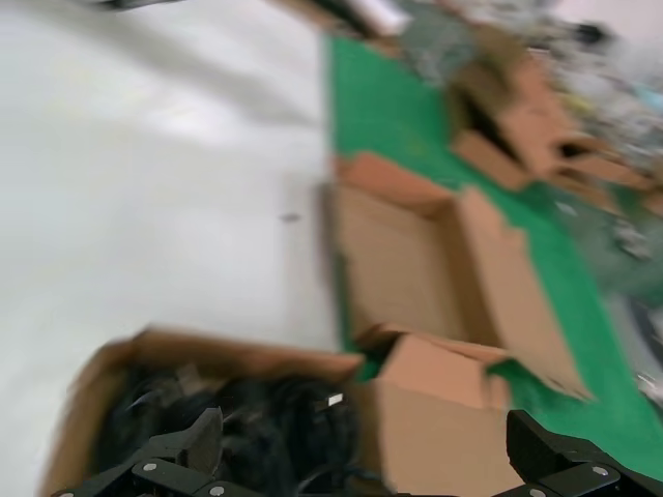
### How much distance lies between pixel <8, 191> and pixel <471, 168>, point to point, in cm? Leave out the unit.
73.2

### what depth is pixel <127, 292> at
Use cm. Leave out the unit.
32.8

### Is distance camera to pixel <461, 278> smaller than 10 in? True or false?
false

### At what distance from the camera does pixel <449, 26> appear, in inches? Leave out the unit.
185.5

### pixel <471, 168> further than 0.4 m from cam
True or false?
true

